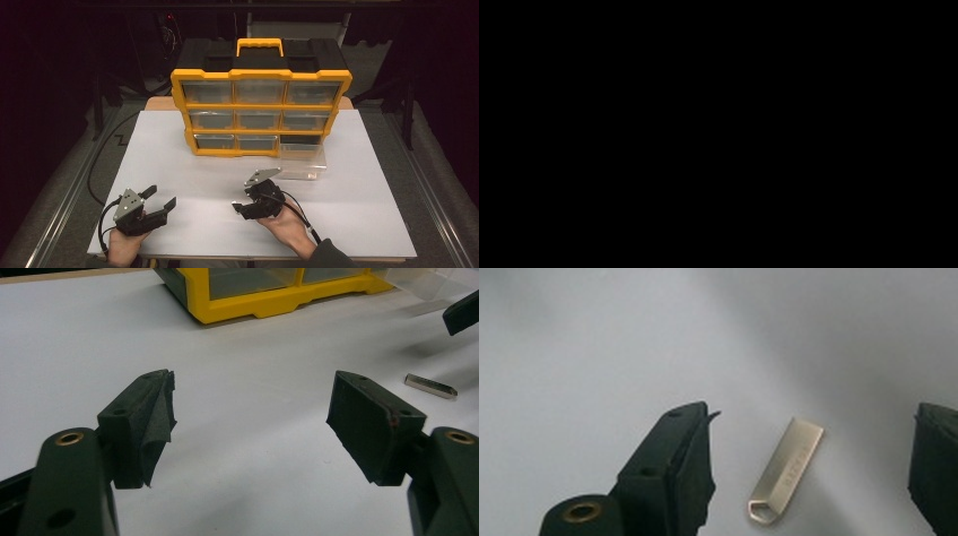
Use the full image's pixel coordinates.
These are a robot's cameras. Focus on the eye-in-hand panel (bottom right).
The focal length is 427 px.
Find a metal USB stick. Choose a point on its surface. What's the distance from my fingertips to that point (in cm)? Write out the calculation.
Where the fingertips would meet: pixel (811, 449), depth: about 11.2 cm
Metal USB stick: pixel (785, 470), depth: about 14.6 cm
Forward = object depth - fingertip depth = 14.6 - 11.2 = 3.4 cm
Right of the fingertips: about -0.6 cm
Down from the fingertips: about 0.9 cm
Straight-line distance = sqrt(forward^2 + right^2 + down^2) = sqrt(3.4^2 + (-0.6)^2 + 0.9^2) = 3.6 cm
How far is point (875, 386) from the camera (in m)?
0.16
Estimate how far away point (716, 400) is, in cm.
16.2
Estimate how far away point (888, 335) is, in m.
0.17
